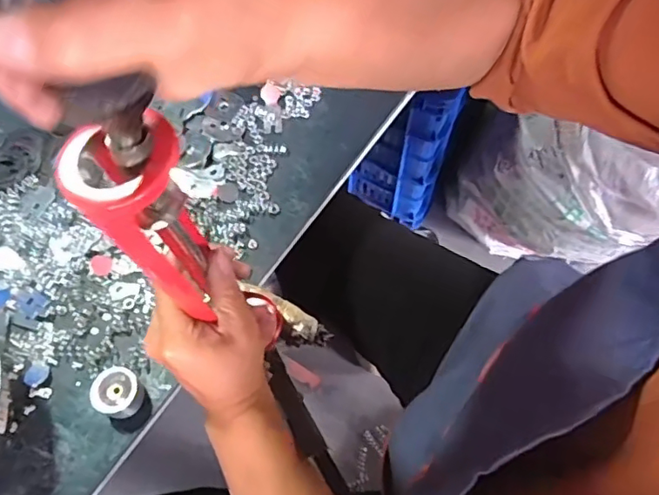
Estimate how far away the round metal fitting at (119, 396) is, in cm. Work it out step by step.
Opposite edges: (89, 396), (141, 397)
Actual size ≈ 4.3 cm
Size in the image = sqrt((141 - 89)^2 + (397 - 396)^2) = 52 px
Focal length ≈ 540 px
Depth = focal length * actual size / size in the image = 540 * 4.3 / 52 = 44.7 cm
